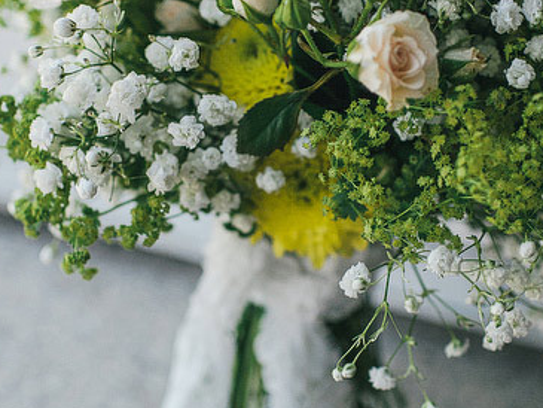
How wide is the cream rose seen at x=396, y=58 from the gripper's point of view (m)?
=> 0.03
Estimate the distance from the camera to the cream rose seen at x=396, y=58. Measure in m.
=> 0.47
